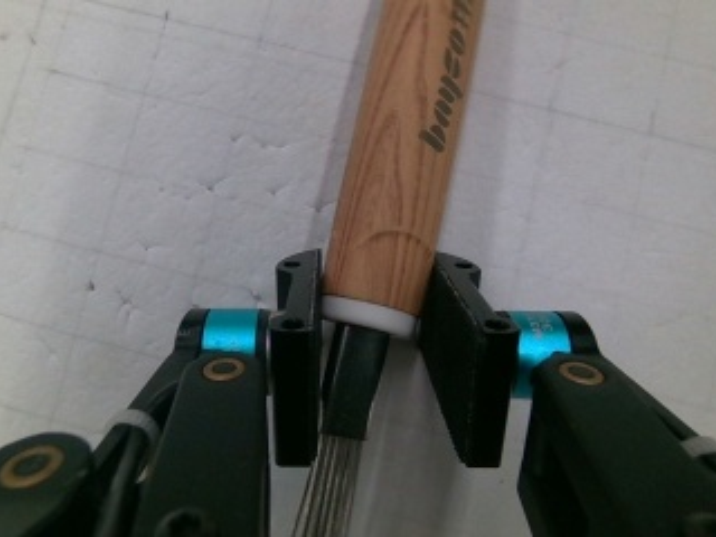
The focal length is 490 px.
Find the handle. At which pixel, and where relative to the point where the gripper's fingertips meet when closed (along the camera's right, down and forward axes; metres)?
[406, 146], offset (0.006, -0.028, -0.030)

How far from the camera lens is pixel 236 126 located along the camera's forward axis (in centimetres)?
11.3

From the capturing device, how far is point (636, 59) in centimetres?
12.0

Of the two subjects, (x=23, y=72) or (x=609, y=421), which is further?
(x=23, y=72)

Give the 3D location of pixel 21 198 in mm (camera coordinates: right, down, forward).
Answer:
(-80, -17, 109)

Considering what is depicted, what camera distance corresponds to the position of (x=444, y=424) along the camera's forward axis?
0.111 meters

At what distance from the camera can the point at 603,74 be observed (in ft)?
0.391

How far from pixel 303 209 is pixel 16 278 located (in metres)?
0.069

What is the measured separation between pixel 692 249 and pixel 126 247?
0.132 metres

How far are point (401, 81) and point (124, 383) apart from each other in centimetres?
8.8

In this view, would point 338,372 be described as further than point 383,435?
No

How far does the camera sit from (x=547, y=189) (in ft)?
0.382

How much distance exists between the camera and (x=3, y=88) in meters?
0.111

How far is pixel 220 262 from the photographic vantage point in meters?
0.111

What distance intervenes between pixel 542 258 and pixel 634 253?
0.021 metres

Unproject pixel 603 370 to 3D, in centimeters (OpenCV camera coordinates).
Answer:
(3.3, 1.4, 6.7)

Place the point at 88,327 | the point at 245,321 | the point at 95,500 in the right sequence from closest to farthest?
1. the point at 95,500
2. the point at 245,321
3. the point at 88,327

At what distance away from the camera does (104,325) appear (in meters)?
0.108
